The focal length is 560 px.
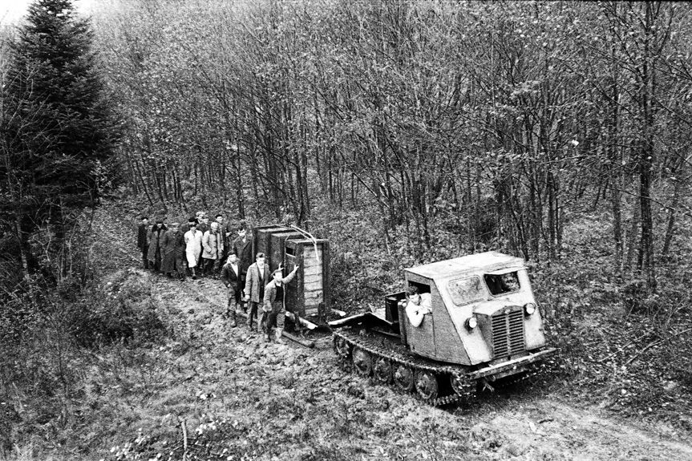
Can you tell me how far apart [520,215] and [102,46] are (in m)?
23.5

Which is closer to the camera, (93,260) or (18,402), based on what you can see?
(18,402)

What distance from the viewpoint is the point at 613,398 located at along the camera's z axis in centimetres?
817

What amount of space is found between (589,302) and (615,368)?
2.66 m

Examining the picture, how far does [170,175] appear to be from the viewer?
3008 centimetres

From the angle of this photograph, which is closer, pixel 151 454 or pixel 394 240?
pixel 151 454

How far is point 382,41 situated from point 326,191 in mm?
9036

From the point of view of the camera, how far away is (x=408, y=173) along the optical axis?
53.7 feet

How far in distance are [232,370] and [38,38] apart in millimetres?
11636

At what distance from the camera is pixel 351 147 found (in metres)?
16.4

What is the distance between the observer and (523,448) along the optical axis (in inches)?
278

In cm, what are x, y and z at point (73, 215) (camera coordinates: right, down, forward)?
(-770, -43, 1583)

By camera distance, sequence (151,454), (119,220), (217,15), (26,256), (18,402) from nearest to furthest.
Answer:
(151,454)
(18,402)
(26,256)
(217,15)
(119,220)

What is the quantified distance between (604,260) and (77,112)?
1482 cm

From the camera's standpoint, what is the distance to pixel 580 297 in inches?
460

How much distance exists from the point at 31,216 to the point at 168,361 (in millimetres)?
7104

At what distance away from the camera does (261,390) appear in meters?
9.22

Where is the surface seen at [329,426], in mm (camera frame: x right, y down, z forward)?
(-225, 2755, 7859)

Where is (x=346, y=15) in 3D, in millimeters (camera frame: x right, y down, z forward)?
(23, -6123, 15969)

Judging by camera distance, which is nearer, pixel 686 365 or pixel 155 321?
pixel 686 365

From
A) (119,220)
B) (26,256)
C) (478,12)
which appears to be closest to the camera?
(478,12)

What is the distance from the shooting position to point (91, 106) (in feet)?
54.3

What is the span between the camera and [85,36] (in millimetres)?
16969
